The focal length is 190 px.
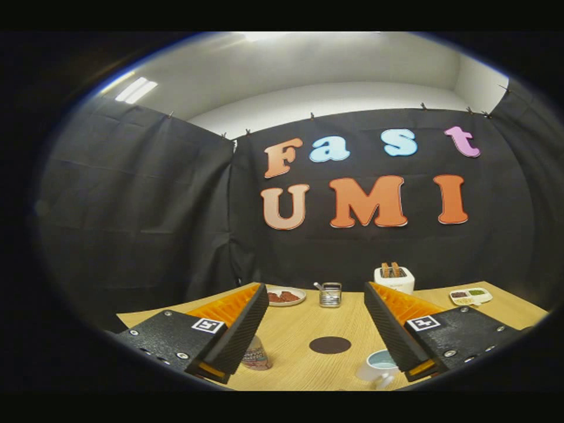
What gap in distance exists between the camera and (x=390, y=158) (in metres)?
0.720

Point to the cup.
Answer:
(379, 366)

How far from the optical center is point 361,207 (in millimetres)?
762

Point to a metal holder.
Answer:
(330,294)

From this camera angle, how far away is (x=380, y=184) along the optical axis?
2.389 feet

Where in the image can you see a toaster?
(394, 278)

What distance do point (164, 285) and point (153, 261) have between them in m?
0.151

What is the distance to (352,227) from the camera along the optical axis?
0.771 m

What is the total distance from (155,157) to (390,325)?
110.3 cm

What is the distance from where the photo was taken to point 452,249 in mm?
540

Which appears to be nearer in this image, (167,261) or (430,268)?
(430,268)

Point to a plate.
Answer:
[285,296]

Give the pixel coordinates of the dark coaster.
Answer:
(330,345)

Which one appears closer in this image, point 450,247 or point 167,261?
point 450,247

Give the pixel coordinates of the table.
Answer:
[293, 335]

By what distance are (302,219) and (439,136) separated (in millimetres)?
828

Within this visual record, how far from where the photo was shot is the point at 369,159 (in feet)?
2.515

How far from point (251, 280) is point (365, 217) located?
0.735 metres

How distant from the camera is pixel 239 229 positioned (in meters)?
1.059

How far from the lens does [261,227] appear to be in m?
1.012

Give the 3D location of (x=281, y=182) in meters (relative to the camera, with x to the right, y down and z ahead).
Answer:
(-0.004, -0.171, 0.976)

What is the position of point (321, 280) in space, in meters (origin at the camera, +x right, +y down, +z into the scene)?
(0.173, 0.360, 0.809)
